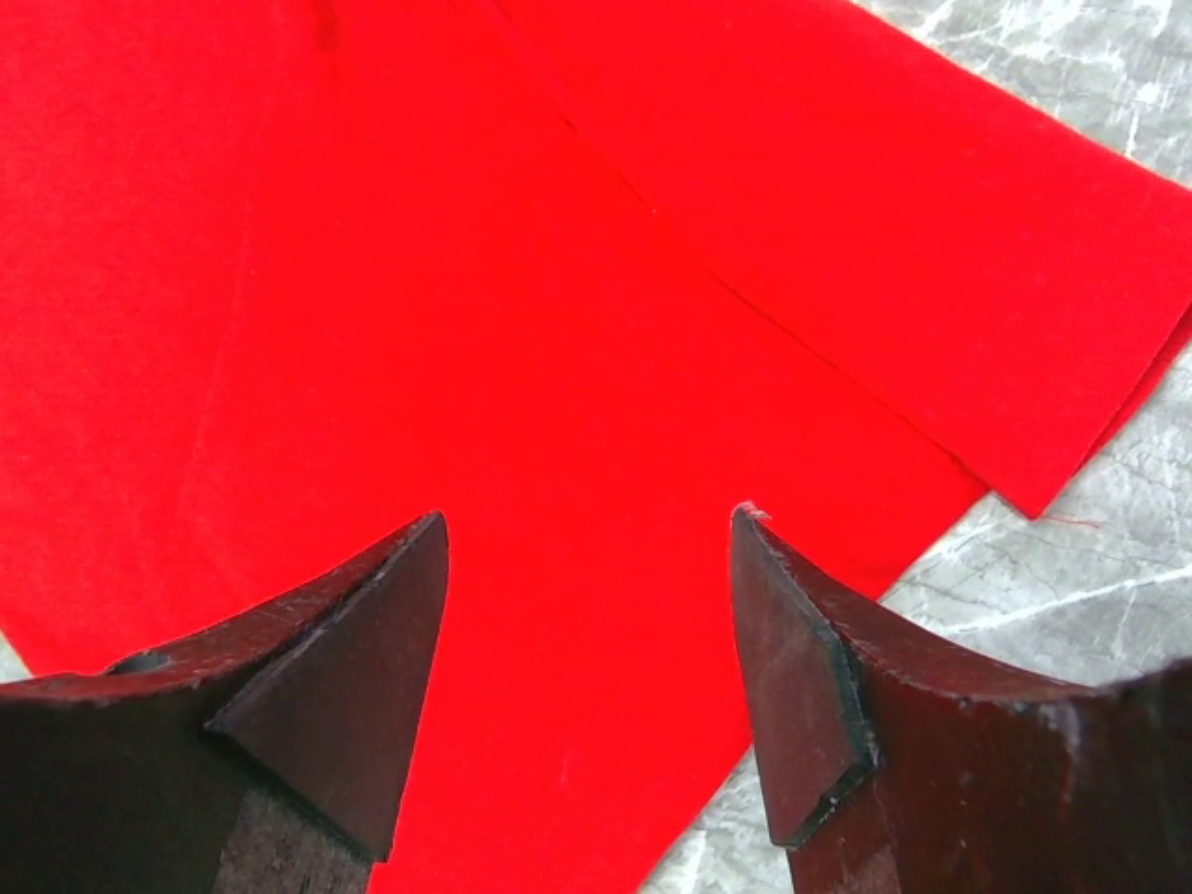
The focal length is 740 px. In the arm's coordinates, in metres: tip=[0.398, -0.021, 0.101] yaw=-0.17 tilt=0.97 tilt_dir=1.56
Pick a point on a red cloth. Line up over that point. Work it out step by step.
Red cloth: pixel (332, 289)
Where the gripper would land: (659, 521)
Error right in the image ≈ -0.119 m
Error up in the image ≈ 0.083 m
Image right, in the arm's axes = (cos(yaw), sin(yaw)) = (cos(-0.17), sin(-0.17)) = (0.986, -0.169)
Image up, in the arm's axes = (-sin(yaw), cos(yaw)) = (0.169, 0.986)
Move = error right × image right + error up × image up = -0.119 × (0.986, -0.169) + 0.083 × (0.169, 0.986) = (-0.103, 0.102) m
New position = tip + move = (0.398, -0.021) + (-0.103, 0.102) = (0.295, 0.081) m
Distance to move = √((-0.103)² + 0.102²) = 0.145 m
Lined up already (within 0.02 m)? 0.145 ≥ 0.02, so no
